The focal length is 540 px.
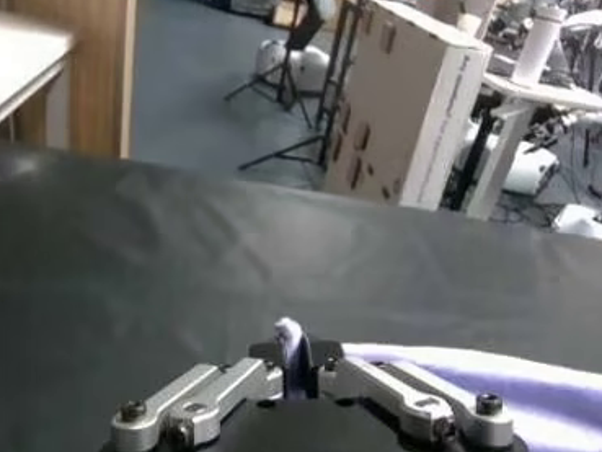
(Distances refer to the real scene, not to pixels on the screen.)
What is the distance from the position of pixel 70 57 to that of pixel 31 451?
920 mm

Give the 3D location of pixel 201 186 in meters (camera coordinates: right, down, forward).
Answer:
(-0.103, -0.040, 0.547)

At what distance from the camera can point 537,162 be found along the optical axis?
2.89 meters

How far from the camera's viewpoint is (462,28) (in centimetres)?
176.7

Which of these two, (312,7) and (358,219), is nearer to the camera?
(358,219)

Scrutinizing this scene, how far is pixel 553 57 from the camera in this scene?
8.771 feet

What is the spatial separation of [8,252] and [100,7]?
2.383 ft

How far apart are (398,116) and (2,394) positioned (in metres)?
1.29

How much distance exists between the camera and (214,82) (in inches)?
142.28

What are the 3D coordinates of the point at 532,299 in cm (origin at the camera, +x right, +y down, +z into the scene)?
(21.6, 6.8, 51.1)

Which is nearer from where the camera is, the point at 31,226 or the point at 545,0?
the point at 31,226

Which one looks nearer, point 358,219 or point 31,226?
point 31,226

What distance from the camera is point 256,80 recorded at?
3590mm

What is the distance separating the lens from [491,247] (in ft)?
1.91

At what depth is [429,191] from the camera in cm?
139.9

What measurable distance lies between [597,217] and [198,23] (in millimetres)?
4109

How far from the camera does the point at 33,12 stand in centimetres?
114.5
